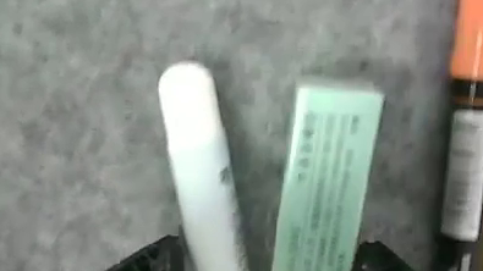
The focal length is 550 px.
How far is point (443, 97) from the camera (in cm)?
11.9
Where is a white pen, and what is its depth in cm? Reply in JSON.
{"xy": [206, 191], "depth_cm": 11.2}
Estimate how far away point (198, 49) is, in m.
0.113
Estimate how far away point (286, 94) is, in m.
0.117
